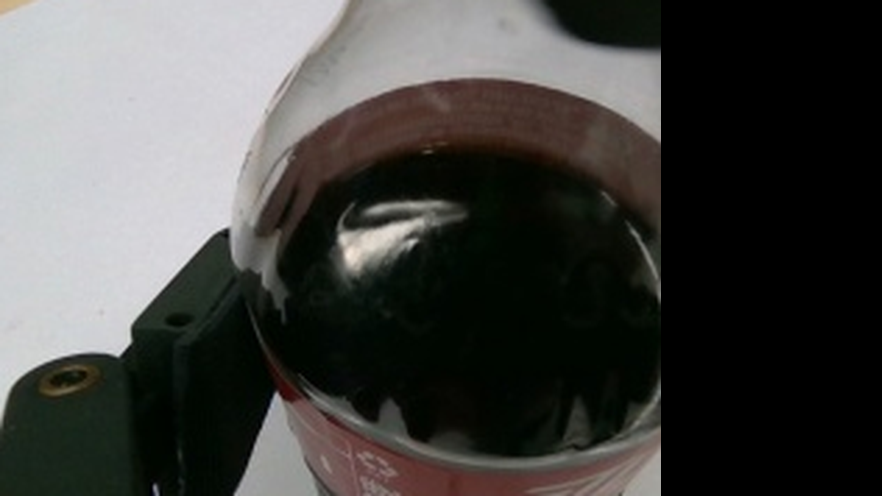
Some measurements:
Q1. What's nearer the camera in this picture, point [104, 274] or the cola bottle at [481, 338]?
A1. The cola bottle at [481, 338]

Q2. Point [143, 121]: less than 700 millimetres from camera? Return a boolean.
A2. True

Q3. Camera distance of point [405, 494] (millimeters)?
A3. 73 millimetres

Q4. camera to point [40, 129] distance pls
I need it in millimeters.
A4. 304 millimetres

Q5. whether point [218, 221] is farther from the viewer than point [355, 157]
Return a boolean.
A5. True

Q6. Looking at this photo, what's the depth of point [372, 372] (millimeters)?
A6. 65 millimetres

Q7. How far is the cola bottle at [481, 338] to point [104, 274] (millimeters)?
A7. 214 millimetres

